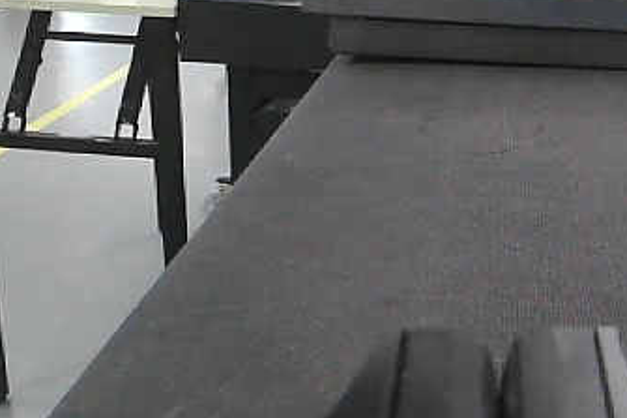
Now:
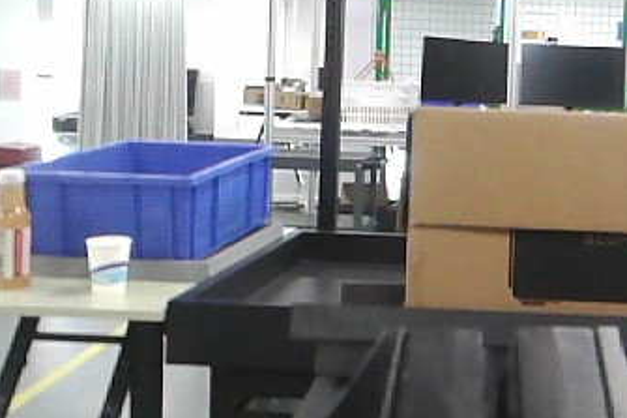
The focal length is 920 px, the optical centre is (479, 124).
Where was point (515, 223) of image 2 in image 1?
out of view
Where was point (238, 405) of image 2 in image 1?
[256, 107]
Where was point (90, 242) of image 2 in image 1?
out of view
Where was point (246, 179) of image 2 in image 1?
out of view
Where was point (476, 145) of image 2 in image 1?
out of view
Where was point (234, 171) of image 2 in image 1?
out of view
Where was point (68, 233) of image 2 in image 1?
out of view
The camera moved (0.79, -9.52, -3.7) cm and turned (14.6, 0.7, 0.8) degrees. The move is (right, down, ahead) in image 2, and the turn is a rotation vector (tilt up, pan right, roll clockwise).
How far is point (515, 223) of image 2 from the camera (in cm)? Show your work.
Same point in image 1: out of view, so can't triangulate
Depth by eye ≈ 98.2 cm
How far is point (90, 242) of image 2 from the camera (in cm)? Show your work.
Same point in image 1: out of view, so can't triangulate
Depth by eye ≈ 147.0 cm
